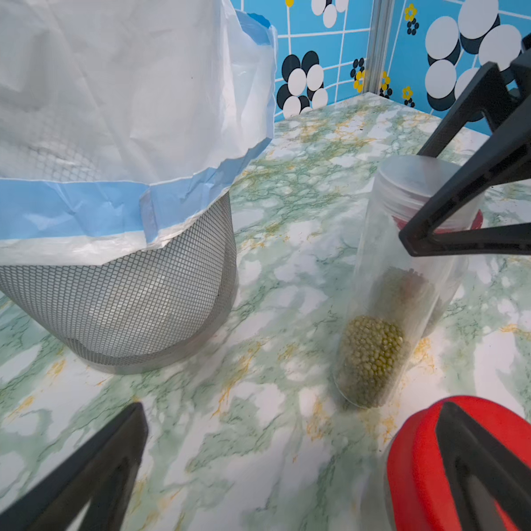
Question: Will moving the gripper forward by 0.1 m undershoot the white plastic bag at pixel [51, 128] at the fingertips? True or false?
Answer: false

Question: would the tall jar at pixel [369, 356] travel farther from the camera or closer to it on its way to the white plastic bag at pixel [51, 128]?
Answer: closer

Question: To put the tall jar where the white plastic bag at pixel [51, 128] is, should it go right or left in the photo?
Answer: left

Question: Which way in the image, up or down, should the robot move the white plastic bag at pixel [51, 128] to put it at the tall jar?
Answer: down

